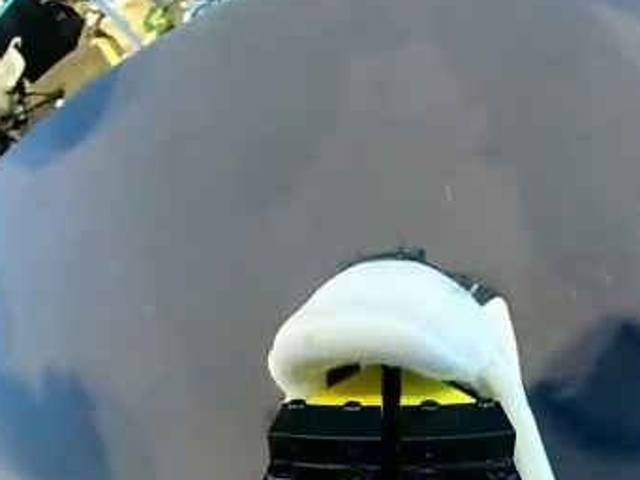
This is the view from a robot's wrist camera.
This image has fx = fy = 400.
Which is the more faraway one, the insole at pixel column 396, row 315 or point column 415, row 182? point column 415, row 182
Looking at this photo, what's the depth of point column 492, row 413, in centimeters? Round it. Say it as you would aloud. eight centimetres
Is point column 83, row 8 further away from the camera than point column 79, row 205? yep
